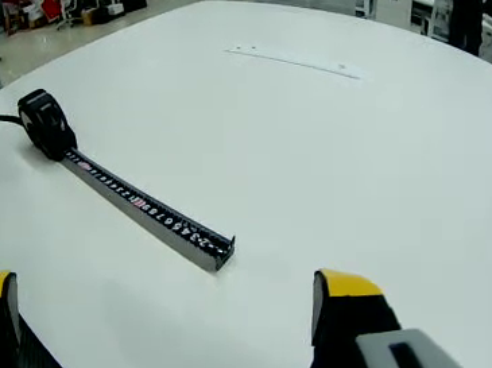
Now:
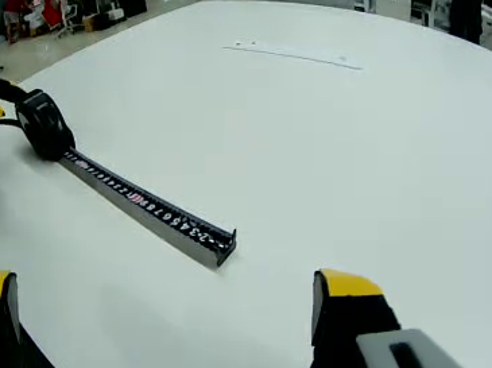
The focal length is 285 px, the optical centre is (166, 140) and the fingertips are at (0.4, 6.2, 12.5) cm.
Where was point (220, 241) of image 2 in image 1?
[219, 247]
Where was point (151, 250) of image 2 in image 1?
[152, 253]
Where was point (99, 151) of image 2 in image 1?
[100, 153]
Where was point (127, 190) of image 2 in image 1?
[129, 194]
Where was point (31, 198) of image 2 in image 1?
[33, 197]
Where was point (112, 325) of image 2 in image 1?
[115, 323]
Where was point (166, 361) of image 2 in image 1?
[168, 360]
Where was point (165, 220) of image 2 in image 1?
[166, 224]
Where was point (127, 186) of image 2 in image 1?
[129, 190]
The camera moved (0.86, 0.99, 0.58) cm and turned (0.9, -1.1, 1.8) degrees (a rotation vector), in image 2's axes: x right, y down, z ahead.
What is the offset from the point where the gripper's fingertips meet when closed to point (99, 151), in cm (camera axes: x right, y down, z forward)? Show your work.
Same point in image 1: (100, 153)
Lens distortion: small
Without the rotation = (100, 153) rotated by (-0.9, 1.1, -1.8) degrees = (106, 159)
Disparity in y = 159 − 151 = 8 px, too small to triangulate
Depth by eye ≈ 35.6 cm
Right of the camera ≈ -8.6 cm
Down from the camera ≈ 1.4 cm
From the fingertips = (right, down, depth) − fingertips = (-8.6, 1.4, 35.6) − (0.4, 6.2, 12.5) = (-9.0, -4.8, 23.1) cm
If I closed now, would that point be between the fingertips? no
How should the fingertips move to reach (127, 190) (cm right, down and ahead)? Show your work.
Same point in image 1: (129, 194)
Lens distortion: too large to triangulate
Depth by eye ≈ 27.4 cm
Right of the camera = (x − centre x) × depth / focal length = (127 − 166) × 27.4 / 285 = -3.7 cm
Down from the camera = (y − centre y) × depth / focal length = (190 − 140) × 27.4 / 285 = 4.8 cm
From the fingertips = (right, down, depth) − fingertips = (-3.7, 4.8, 27.4) − (0.4, 6.2, 12.5) = (-4.1, -1.4, 14.9) cm
If I closed now, would that point be between the fingertips? no
